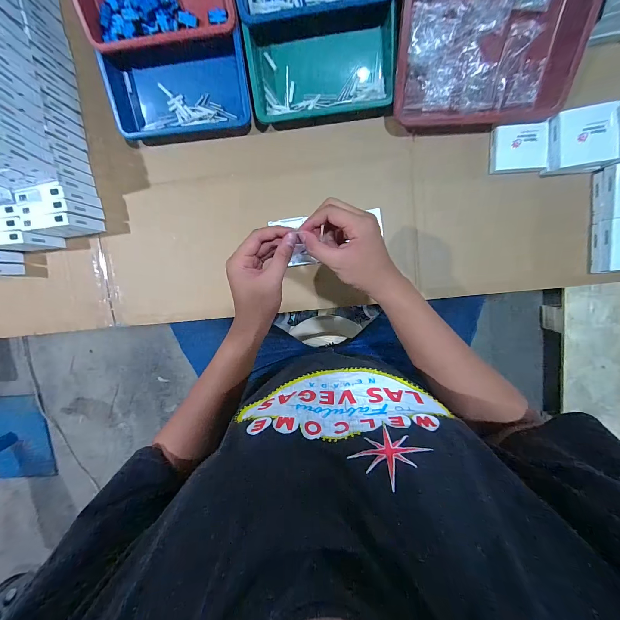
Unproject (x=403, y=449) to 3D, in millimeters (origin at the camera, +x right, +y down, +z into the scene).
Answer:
(77, 115, 236)

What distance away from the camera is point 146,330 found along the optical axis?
1.347 m

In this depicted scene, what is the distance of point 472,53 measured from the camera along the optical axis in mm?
448

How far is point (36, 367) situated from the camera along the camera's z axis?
1422 mm

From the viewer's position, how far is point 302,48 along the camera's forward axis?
1.577 ft

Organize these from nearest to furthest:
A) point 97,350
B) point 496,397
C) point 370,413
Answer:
point 370,413
point 496,397
point 97,350

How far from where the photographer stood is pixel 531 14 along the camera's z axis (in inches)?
16.52

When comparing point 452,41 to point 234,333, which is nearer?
point 234,333

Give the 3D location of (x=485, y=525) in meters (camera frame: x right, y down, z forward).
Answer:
(0.109, 0.134, 0.176)

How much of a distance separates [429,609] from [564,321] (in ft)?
4.520

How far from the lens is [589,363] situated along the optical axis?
1.146 m

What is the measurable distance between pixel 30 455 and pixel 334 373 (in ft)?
6.510

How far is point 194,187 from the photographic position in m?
0.553

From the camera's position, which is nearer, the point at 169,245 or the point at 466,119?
the point at 466,119

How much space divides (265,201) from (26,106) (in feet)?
1.277

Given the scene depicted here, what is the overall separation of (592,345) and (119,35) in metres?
1.683

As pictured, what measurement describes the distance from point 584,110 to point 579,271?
25.7 centimetres

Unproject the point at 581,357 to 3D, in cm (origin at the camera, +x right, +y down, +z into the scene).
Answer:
(109.0, 18.9, 114.5)

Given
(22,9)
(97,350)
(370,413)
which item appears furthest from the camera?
(97,350)

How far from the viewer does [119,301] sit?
0.591 m

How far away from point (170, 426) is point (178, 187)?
0.429 metres

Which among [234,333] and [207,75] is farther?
[207,75]

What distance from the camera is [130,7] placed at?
0.441 m
